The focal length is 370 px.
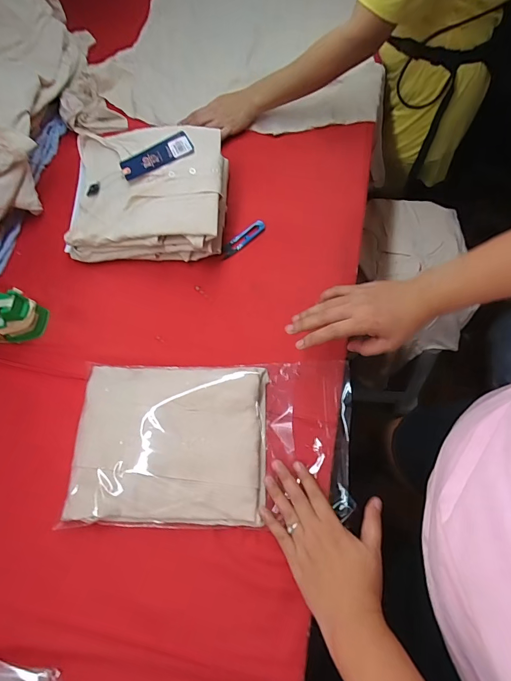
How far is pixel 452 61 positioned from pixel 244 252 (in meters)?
0.611

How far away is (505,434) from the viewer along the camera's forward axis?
271 millimetres

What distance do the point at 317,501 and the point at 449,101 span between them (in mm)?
906

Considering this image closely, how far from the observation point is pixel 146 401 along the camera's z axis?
50.3 centimetres

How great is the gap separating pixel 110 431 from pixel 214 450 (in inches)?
5.46

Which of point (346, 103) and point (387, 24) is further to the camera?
point (346, 103)

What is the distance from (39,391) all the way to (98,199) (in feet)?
1.069

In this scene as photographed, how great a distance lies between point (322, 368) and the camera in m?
0.547

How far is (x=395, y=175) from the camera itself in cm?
101.2

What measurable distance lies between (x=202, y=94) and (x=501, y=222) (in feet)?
4.399

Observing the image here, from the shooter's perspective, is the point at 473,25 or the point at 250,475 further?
the point at 473,25

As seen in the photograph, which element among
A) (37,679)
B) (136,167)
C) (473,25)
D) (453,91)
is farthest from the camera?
(453,91)

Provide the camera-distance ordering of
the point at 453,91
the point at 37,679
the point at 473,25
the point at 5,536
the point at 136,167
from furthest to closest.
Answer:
the point at 453,91, the point at 473,25, the point at 136,167, the point at 5,536, the point at 37,679

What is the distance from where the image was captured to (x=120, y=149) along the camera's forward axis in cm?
63.8

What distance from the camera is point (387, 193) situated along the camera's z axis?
42.37 inches

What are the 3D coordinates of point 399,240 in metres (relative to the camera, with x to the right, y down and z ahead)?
(0.336, -0.234, 0.865)

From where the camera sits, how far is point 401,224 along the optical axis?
0.884m

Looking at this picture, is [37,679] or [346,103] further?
[346,103]

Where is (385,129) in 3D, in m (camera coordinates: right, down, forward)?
(0.327, -0.531, 0.935)

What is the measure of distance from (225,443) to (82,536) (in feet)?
0.709

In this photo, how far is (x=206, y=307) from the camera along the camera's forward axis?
61.6 cm

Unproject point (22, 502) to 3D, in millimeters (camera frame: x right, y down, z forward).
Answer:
(-311, 216, 493)

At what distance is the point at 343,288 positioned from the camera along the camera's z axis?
51.2 centimetres
